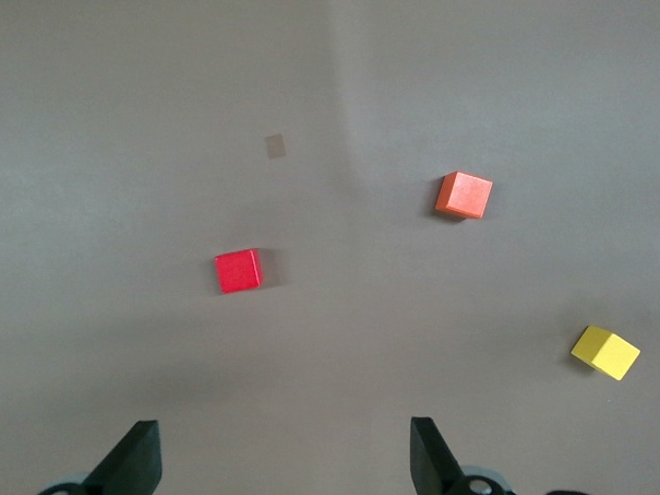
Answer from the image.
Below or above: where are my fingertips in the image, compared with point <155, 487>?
In the image, the fingertips are above point <155, 487>.
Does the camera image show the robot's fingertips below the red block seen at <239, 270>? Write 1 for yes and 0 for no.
1.
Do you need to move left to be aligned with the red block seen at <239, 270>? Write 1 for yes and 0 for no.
1
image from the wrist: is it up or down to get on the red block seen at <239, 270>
Camera frame says up.
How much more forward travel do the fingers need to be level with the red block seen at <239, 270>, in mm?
About 378 mm.
